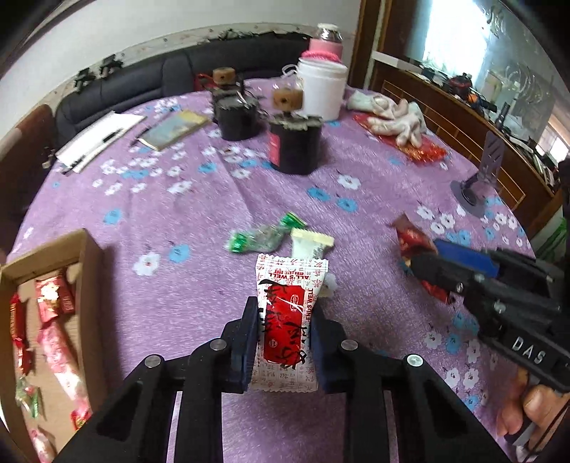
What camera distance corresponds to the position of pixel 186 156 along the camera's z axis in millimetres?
253

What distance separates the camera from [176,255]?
171 millimetres

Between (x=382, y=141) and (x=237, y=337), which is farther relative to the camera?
(x=382, y=141)

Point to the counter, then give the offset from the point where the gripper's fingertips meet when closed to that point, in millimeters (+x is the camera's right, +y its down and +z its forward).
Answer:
(177, 199), offset (-107, -82, 74)

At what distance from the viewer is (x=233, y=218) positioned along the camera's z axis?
0.195m

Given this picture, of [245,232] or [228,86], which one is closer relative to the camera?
[245,232]

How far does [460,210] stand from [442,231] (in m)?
0.055

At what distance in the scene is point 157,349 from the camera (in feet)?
0.421

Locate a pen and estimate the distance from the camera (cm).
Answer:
(112, 135), 29.2 cm

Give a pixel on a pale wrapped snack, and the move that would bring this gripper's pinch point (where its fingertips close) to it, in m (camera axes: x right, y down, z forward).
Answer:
[310, 244], offset (0.023, -0.035, 0.042)

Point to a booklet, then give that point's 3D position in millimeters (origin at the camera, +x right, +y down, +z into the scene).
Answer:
[175,129], at (-172, -186, 287)

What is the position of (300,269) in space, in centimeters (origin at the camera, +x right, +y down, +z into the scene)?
(1.0, 1.2, 11.2)

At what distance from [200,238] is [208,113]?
284 millimetres

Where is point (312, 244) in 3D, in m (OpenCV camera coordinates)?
(0.025, -0.001, 0.173)

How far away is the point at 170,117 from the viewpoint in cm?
31.7

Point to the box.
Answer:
(91, 263)

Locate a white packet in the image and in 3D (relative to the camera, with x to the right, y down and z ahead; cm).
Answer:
(285, 320), at (0.2, 3.7, 10.3)

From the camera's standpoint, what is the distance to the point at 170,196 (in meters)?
0.206

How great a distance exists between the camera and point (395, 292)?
6.52 inches

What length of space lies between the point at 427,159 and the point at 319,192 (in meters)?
0.225

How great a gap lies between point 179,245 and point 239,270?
60 mm

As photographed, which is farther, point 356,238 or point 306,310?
point 356,238

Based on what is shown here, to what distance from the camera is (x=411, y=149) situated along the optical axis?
0.270m
